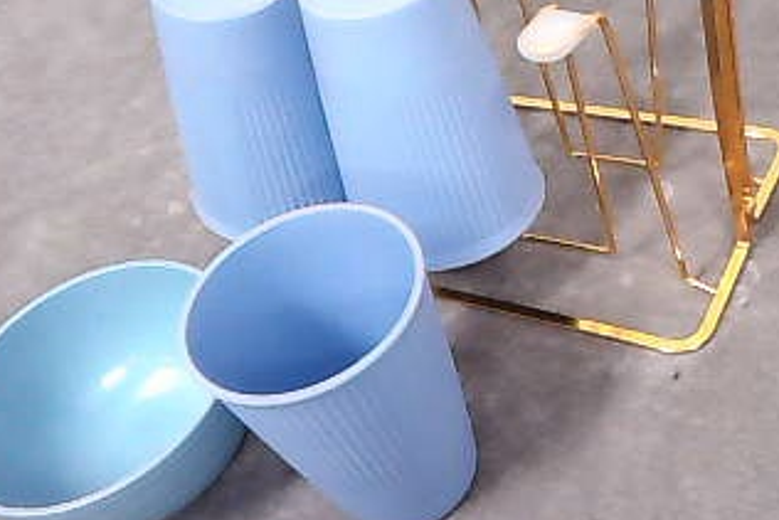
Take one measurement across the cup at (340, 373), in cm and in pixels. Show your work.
True size ≈ 7.2 cm
Endpoints: (231, 406), (446, 343)
Apparent size = √((446 - 231)² + (406 - 343)²) = 224 px
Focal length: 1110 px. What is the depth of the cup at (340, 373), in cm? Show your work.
Depth = focal length × true size / apparent size = 1110 × 7.2 / 224 = 35.7 cm
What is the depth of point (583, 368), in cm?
44.4
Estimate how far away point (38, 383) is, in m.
0.463
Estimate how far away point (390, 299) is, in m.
0.384
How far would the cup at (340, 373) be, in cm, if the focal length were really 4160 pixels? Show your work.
Depth = focal length × true size / apparent size = 4160 × 7.2 / 224 = 133.7 cm
